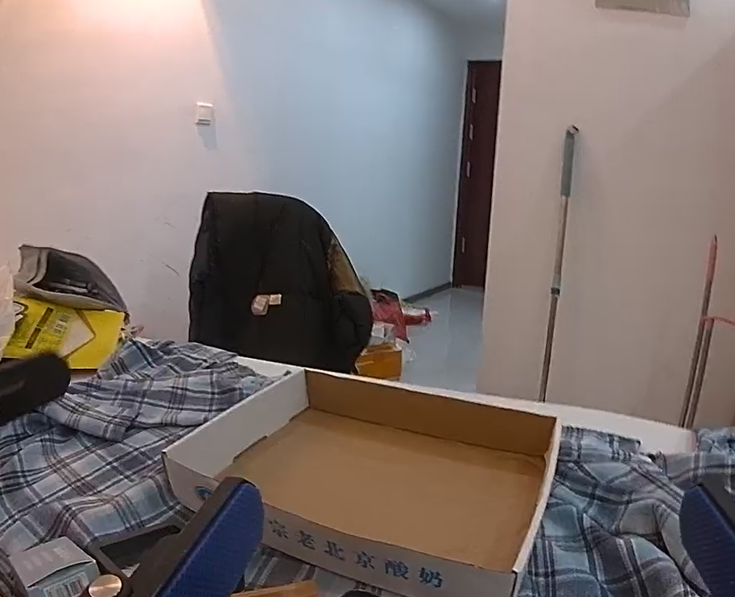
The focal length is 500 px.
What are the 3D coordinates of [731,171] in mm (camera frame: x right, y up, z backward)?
(1099, 429, -1198)

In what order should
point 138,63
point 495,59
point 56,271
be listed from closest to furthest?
1. point 56,271
2. point 138,63
3. point 495,59

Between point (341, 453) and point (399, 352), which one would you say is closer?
point (341, 453)

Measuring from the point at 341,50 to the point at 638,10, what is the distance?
192.6cm

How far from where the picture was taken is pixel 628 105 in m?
1.358

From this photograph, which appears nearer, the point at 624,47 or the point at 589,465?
the point at 589,465

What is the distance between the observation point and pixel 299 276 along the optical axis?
5.184ft

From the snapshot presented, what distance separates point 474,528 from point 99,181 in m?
1.889

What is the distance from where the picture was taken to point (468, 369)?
2.659m

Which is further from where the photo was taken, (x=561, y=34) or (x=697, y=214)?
(x=561, y=34)

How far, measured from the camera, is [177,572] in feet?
0.246

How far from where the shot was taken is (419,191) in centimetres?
394.2

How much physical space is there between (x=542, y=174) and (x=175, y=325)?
5.392 feet

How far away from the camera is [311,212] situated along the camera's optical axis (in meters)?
1.619

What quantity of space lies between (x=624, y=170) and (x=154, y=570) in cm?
164.3

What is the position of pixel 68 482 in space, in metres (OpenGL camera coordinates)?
(-0.256, -0.140, -0.334)

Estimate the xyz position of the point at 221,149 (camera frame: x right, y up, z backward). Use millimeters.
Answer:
(-706, 699, -2200)

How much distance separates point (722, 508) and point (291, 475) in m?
0.329

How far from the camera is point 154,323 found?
79.51 inches

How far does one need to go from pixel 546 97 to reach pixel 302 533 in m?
1.623

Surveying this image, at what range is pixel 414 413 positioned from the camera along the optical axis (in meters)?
0.417

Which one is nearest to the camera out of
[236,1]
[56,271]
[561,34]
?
[56,271]

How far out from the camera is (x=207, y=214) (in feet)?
5.297
